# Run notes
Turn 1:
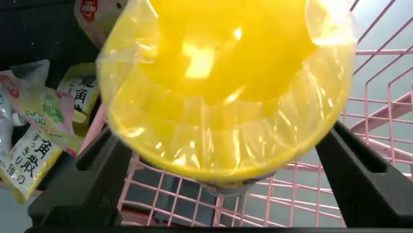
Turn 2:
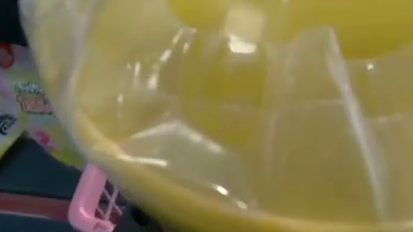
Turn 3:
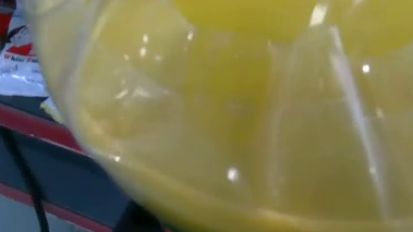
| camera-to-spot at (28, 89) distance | 67 cm |
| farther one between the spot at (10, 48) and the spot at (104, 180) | the spot at (104, 180) |
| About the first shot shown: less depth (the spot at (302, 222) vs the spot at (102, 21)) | the spot at (102, 21) |
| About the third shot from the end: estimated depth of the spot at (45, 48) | 51 cm |
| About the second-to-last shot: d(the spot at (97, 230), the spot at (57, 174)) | 32 cm |
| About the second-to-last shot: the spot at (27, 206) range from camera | 58 cm |
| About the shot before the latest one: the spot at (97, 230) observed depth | 32 cm |
